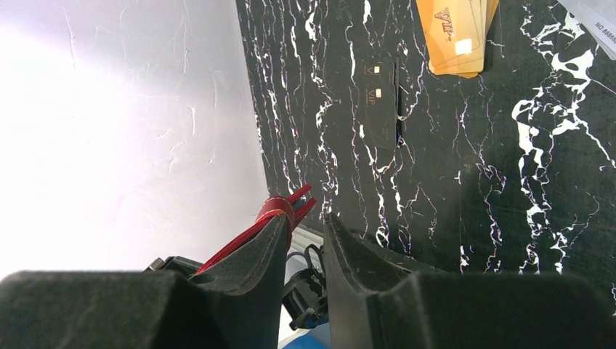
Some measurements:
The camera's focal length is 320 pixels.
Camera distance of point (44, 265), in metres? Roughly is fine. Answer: Approximately 0.56 metres.
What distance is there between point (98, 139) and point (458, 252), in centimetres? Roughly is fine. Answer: I get 63 centimetres.
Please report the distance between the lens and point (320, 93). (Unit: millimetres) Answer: 535 millimetres or so.
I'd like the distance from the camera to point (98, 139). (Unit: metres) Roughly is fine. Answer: Close to 0.58 metres.
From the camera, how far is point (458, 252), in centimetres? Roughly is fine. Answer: That's 39 centimetres.
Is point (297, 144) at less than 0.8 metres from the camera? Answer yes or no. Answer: yes
